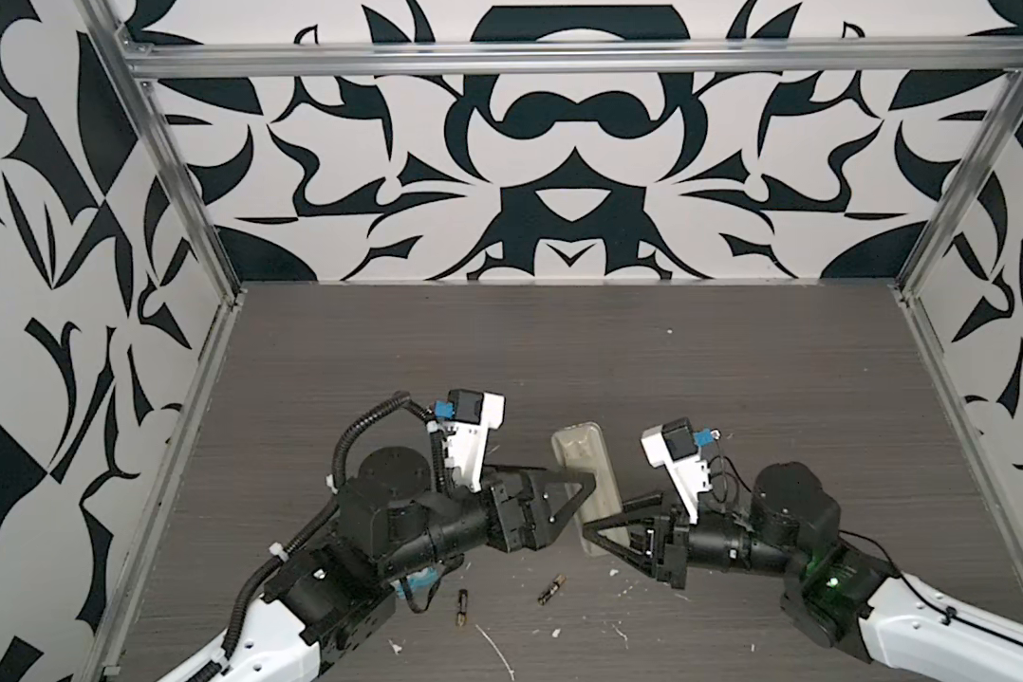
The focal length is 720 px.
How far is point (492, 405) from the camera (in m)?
0.664
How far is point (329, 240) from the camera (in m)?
1.201
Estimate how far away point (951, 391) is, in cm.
116.0
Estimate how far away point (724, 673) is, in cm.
83.6
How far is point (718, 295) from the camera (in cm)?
125.3
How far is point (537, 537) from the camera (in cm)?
61.1
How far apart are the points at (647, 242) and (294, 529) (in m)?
0.810
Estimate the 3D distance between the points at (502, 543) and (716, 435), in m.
0.219
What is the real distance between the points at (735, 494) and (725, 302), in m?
0.624
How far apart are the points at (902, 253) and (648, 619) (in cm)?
78.8
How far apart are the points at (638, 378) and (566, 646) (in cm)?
42.1
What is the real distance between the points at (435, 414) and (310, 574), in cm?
16.8
